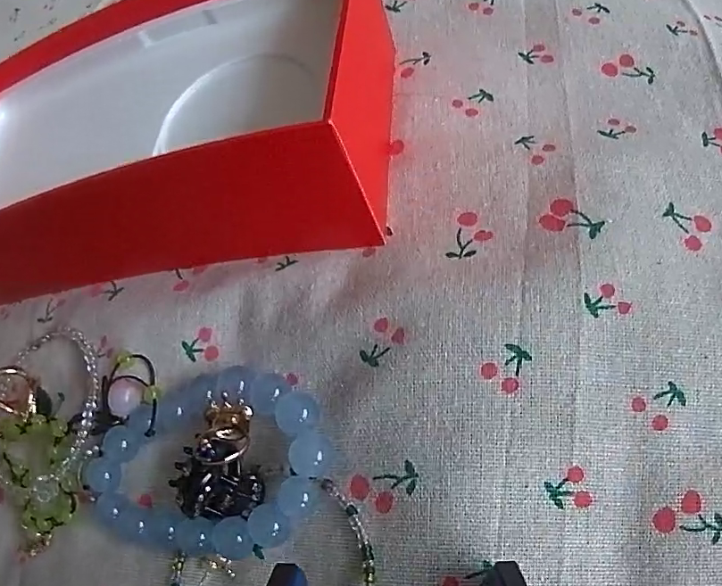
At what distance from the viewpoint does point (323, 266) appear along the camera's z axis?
0.16 m

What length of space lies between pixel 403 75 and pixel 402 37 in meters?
0.02

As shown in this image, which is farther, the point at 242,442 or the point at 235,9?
the point at 235,9

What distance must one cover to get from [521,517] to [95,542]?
127 millimetres

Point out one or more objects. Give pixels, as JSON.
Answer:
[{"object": "thin multicolour bracelet", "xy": [359, 576]}, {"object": "blue bead bracelet", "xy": [209, 460]}]

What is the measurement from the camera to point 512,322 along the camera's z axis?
0.14 m

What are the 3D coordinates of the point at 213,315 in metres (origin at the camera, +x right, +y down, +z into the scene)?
(-0.045, 0.006, 0.165)

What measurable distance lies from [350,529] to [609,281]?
9.4 cm

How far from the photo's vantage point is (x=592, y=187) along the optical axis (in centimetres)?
15.1

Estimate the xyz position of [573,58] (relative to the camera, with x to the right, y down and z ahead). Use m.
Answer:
(0.072, -0.089, 0.176)

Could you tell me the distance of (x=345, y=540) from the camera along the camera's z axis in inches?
4.99

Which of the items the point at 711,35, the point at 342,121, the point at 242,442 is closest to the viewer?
the point at 342,121

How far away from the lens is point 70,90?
18.8cm

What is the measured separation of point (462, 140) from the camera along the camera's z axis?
17.1cm

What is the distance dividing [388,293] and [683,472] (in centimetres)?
9.1

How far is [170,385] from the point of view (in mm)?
159

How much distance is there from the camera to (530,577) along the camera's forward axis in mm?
110

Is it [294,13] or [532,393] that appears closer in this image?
[532,393]
